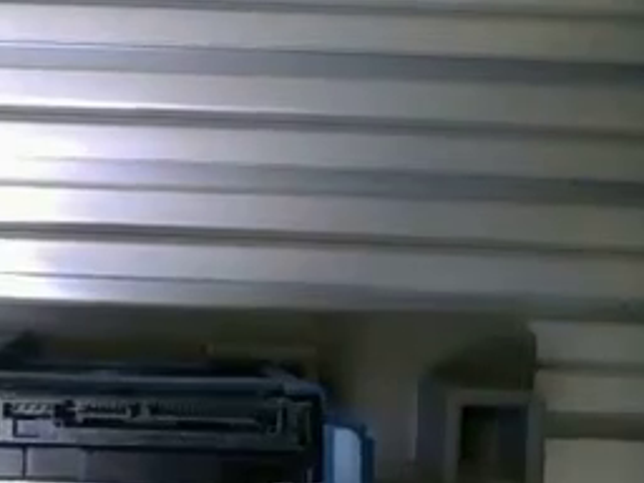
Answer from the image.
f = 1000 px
The depth of the point at (169, 418) is 19 cm.
The camera is separated from the point at (21, 44) by 34 cm.
The real-world distance between the point at (21, 96) and the point at (368, 172) is approximately 12 cm.
Measured in 3D, the distance from the point at (127, 230) to the table slats seen at (300, 13) is 10 cm.
